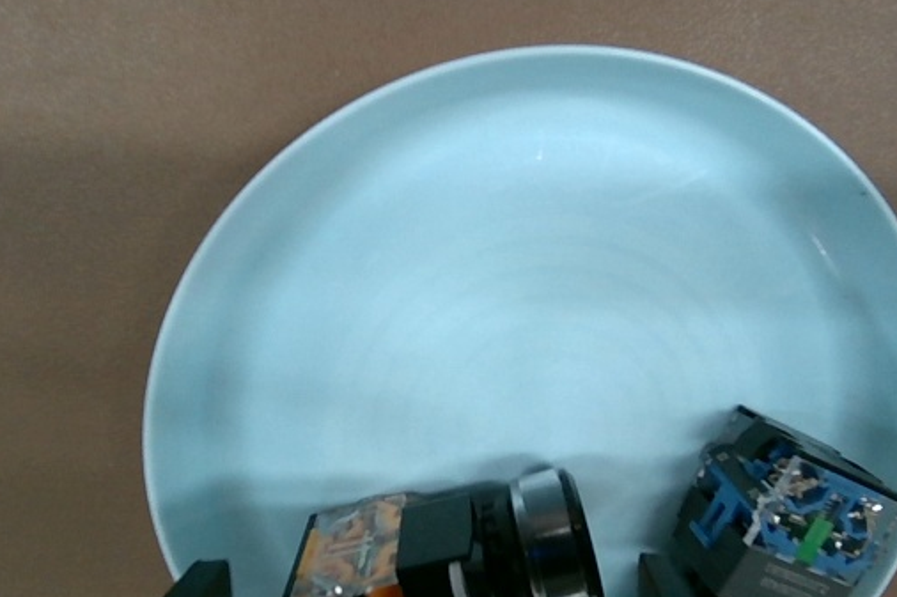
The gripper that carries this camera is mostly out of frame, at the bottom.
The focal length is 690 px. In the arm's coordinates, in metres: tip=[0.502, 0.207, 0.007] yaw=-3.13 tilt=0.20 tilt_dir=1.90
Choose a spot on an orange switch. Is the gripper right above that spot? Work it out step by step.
Orange switch: pixel (433, 578)
Going straight down, the gripper lands at: (439, 569)
Gap right in the picture ≈ -0.002 m
Gap up in the picture ≈ 0.010 m
Picture right, in the arm's axes = (cos(yaw), sin(yaw)) = (cos(-3.13), sin(-3.13)) = (-1.000, -0.012)
Picture up, in the arm's axes = (-sin(yaw), cos(yaw)) = (0.012, -1.000)
Move = gap right × picture right + gap up × picture up = -0.002 × (-1.000, -0.012) + 0.010 × (0.012, -1.000) = (0.002, -0.010) m
Target = tip + move = (0.502, 0.207) + (0.002, -0.010) = (0.504, 0.197) m
Distance to move = √(0.002² + (-0.010)²) = 0.010 m
Lined up (within 0.02 m)? 0.010 < 0.02, so yes
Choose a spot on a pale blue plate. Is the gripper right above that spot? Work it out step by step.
Pale blue plate: pixel (530, 232)
Going straight down, the gripper lands at: (439, 569)
Gap right in the picture ≈ 0.024 m
Gap up in the picture ≈ 0.078 m
Picture right, in the arm's axes = (cos(yaw), sin(yaw)) = (cos(-3.13), sin(-3.13)) = (-1.000, -0.012)
Picture up, in the arm's axes = (-sin(yaw), cos(yaw)) = (0.012, -1.000)
Move = gap right × picture right + gap up × picture up = 0.024 × (-1.000, -0.012) + 0.078 × (0.012, -1.000) = (-0.023, -0.078) m
Target = tip + move = (0.502, 0.207) + (-0.023, -0.078) = (0.479, 0.129) m
Distance to move = √((-0.023)² + (-0.078)²) = 0.081 m
Lined up (within 0.02 m)? 0.081 ≥ 0.02, so no
